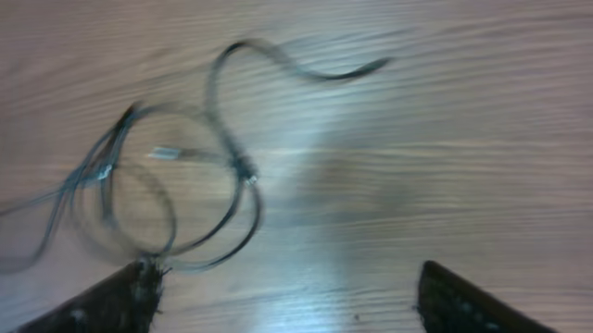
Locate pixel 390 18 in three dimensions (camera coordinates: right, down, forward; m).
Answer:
(0.100, -0.153, 0.310)

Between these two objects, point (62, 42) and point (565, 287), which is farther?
point (62, 42)

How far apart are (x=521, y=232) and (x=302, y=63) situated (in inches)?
11.70

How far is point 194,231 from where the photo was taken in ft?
1.176

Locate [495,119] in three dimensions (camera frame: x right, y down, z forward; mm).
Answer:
(209, -47, 310)

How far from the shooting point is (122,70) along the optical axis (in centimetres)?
34.6

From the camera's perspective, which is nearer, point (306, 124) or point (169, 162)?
point (306, 124)

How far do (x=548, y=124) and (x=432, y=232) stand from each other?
161mm

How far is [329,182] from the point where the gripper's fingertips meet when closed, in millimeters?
244

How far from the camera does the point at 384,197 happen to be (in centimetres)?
33.1

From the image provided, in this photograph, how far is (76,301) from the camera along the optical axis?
0.066 meters

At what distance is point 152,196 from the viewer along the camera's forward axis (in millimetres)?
359

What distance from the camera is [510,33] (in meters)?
0.299

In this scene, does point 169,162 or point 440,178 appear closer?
point 440,178

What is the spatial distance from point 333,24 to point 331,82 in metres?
0.061

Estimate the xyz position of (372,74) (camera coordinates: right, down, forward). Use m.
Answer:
(0.083, -0.096, 0.318)

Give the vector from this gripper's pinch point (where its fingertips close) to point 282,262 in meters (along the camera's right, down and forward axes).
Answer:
(-0.013, 0.079, 0.256)

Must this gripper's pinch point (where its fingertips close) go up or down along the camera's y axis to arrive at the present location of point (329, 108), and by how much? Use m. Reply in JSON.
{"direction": "up", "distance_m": 0.096}

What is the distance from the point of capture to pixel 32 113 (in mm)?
364

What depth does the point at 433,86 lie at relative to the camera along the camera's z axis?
313mm

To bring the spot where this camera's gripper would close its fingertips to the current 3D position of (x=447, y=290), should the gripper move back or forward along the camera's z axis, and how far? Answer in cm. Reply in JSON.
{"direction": "back", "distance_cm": 1.8}

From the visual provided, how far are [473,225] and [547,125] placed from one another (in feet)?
0.412

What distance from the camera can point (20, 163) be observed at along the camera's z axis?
373mm

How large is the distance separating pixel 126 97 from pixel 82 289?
253 mm

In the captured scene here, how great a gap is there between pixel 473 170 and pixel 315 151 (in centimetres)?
17.0
